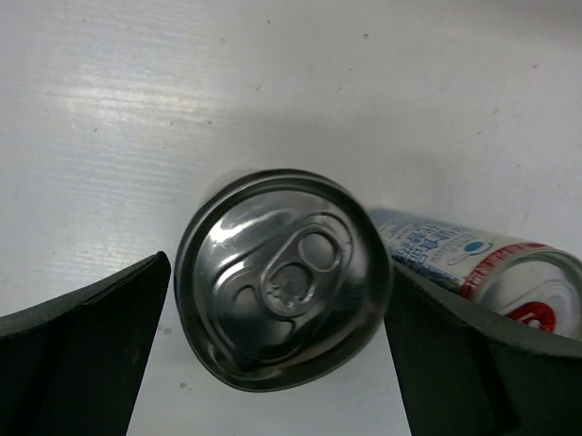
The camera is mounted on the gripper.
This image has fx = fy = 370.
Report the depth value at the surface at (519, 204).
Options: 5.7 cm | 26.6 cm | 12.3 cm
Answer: 26.6 cm
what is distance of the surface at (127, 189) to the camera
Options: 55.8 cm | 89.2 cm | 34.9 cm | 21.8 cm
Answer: 21.8 cm
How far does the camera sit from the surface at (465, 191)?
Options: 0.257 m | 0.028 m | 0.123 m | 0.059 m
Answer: 0.257 m
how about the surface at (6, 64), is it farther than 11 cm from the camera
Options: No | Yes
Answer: Yes
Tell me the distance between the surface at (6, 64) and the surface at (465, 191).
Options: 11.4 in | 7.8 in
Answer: 11.4 in
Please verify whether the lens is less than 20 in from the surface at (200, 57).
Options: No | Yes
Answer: Yes
